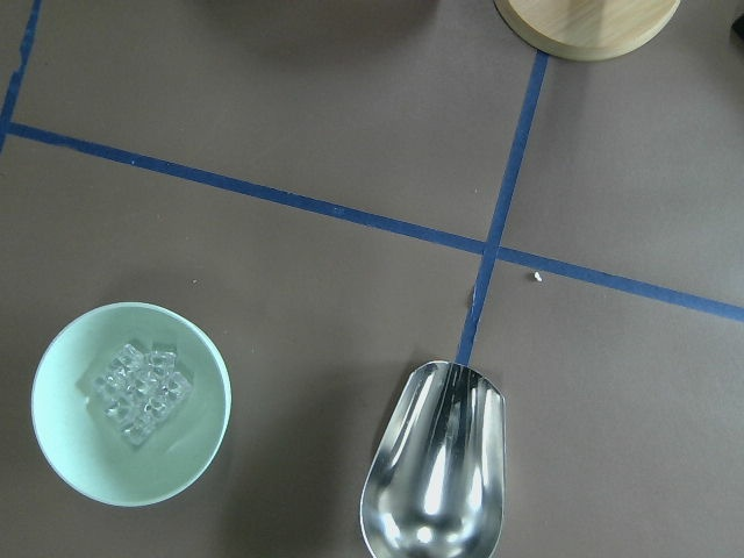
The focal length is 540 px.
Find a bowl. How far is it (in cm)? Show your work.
Position in the image: (86, 450)
Endpoints: (41, 359), (218, 448)
Apparent size = √((218 − 41)² + (448 − 359)²) = 198 px
Actual size ≈ 13.5 cm
Depth = focal length × actual size / apparent size = 540 × 13.5 / 198 = 36.8 cm
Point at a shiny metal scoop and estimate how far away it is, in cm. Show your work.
Position in the image: (433, 496)
Endpoints: (374, 459), (503, 459)
Apparent size = 503 − 374 = 129 px
Actual size ≈ 9.3 cm
Depth = focal length × actual size / apparent size = 540 × 9.3 / 129 = 38.9 cm
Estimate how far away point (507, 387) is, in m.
0.406
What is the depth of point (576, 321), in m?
0.405
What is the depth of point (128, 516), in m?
0.412
